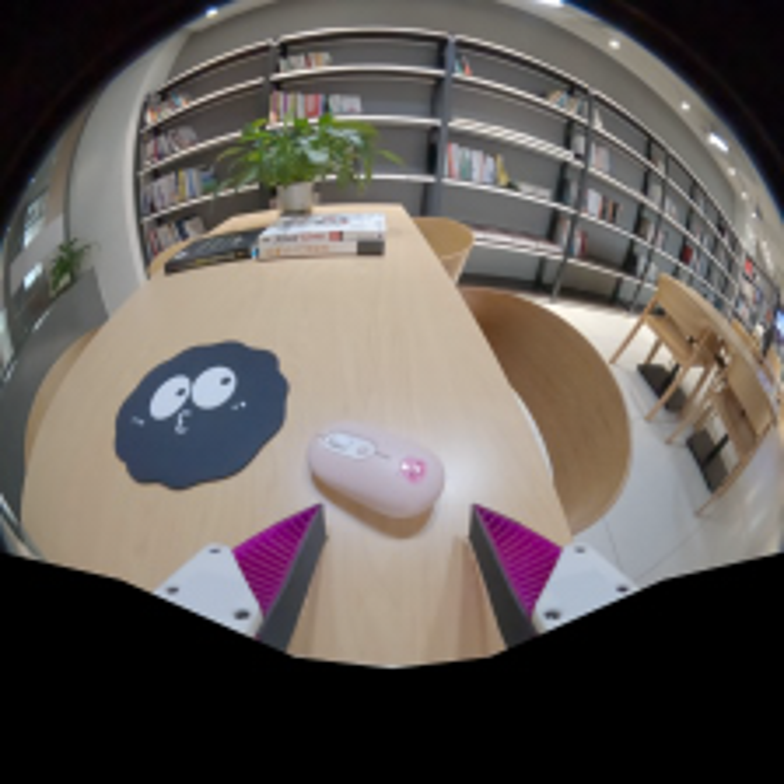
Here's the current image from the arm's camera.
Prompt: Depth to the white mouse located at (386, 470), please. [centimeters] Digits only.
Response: 19.5

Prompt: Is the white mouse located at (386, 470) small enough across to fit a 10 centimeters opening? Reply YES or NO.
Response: YES

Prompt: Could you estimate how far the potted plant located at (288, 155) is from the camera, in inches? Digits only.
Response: 20.5

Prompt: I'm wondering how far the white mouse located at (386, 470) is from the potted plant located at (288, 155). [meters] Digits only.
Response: 0.725

